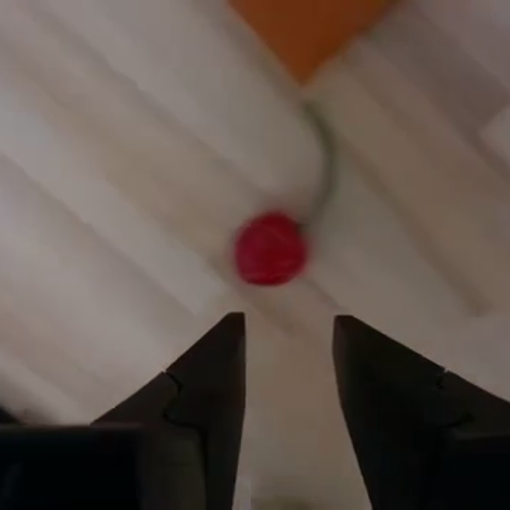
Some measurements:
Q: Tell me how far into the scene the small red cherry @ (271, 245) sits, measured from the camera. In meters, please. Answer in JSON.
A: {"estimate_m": 0.146}
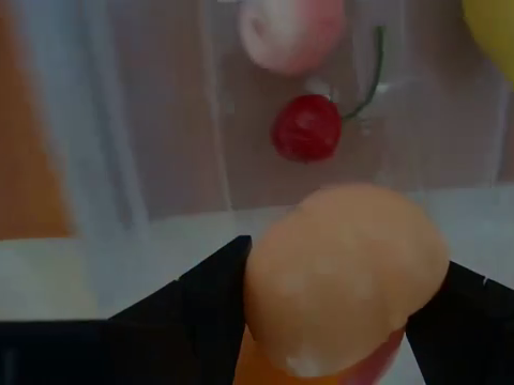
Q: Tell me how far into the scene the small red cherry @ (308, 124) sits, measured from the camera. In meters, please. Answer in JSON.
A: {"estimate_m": 0.116}
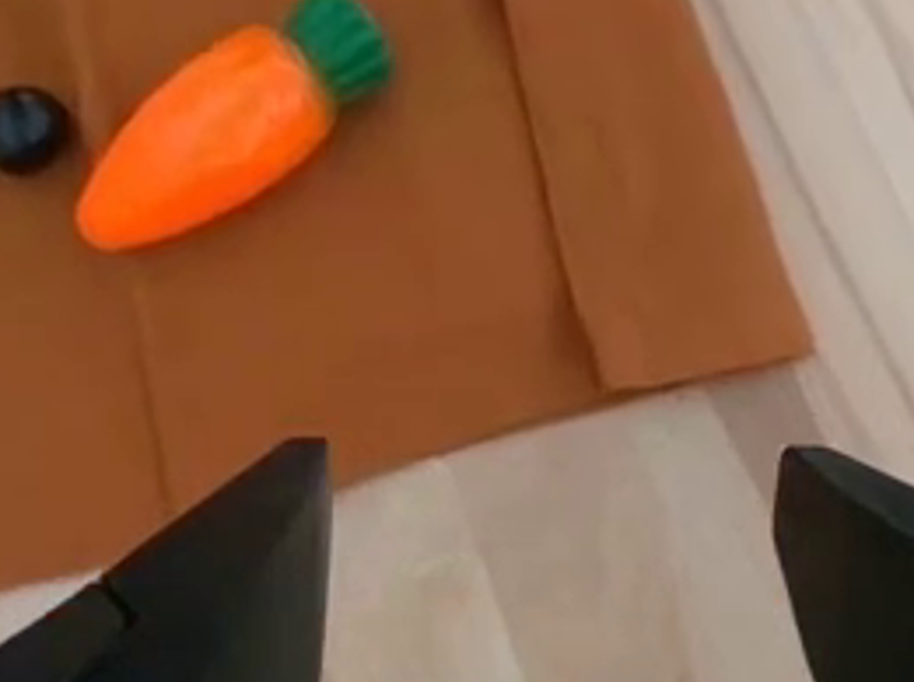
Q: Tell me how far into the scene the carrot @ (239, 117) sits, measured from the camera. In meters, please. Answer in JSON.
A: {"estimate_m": 0.291}
